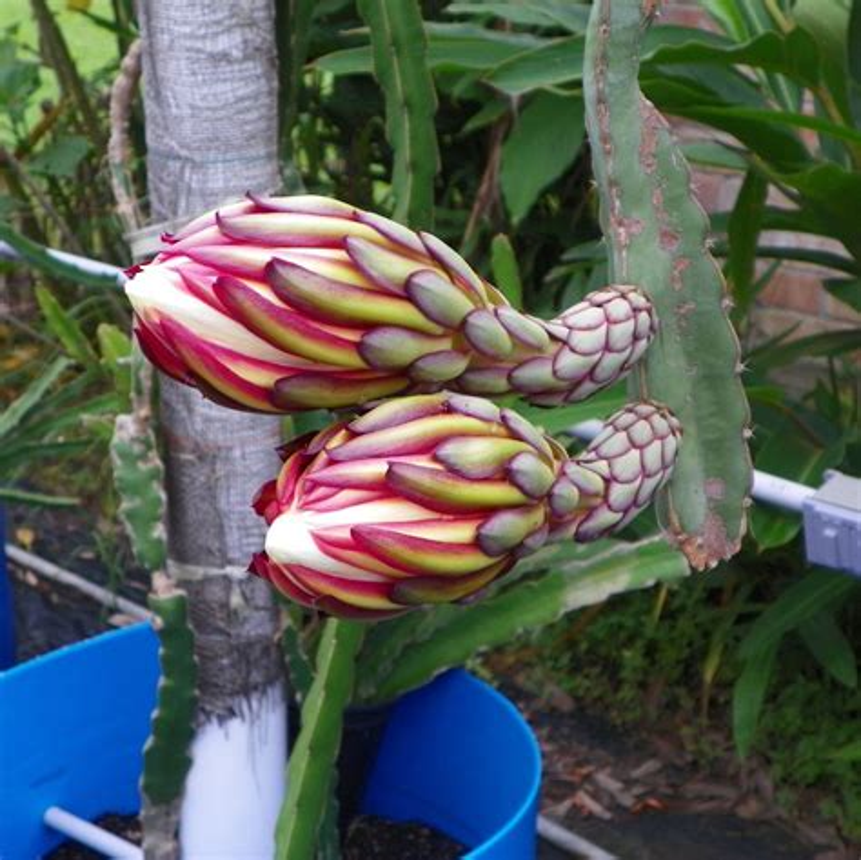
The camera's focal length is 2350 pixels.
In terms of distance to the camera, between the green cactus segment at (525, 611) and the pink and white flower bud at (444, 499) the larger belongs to the green cactus segment.
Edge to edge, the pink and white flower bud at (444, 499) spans 9 cm.
